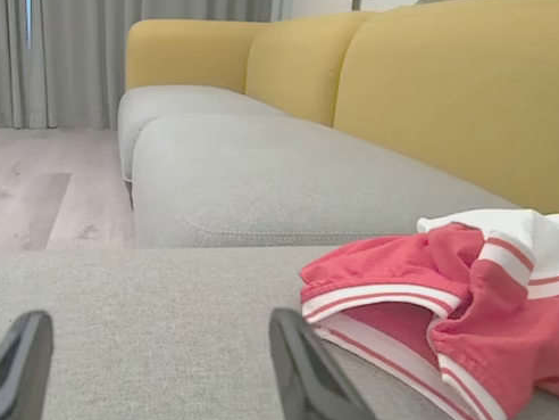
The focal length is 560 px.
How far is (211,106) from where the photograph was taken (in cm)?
188.0

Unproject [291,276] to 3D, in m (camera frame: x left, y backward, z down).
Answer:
(-0.009, -0.447, 0.052)

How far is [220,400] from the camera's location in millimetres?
279

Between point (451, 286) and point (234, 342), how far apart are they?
0.405ft

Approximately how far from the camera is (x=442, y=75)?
1296 millimetres

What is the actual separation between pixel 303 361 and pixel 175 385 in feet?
0.71

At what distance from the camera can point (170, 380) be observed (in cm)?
28.8

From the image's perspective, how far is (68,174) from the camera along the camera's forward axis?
2367mm

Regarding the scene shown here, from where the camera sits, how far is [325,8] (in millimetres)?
2894

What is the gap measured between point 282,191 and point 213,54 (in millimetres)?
2255

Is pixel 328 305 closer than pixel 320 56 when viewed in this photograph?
Yes

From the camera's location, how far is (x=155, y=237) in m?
0.86

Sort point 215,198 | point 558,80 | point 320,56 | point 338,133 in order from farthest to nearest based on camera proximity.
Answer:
point 320,56, point 338,133, point 558,80, point 215,198

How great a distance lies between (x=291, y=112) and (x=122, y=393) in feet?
6.52

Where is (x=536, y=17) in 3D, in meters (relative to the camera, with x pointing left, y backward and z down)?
(-0.418, -1.068, -0.315)

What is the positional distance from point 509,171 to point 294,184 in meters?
0.41

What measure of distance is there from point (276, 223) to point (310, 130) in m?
0.73

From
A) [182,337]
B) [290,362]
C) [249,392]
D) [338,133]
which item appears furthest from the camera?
[338,133]

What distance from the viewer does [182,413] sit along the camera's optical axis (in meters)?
0.26

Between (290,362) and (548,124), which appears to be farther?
(548,124)

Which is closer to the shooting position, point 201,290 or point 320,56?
point 201,290

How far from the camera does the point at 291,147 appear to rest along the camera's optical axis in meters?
1.13

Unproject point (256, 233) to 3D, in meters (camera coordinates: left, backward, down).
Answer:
(0.030, -0.720, 0.031)
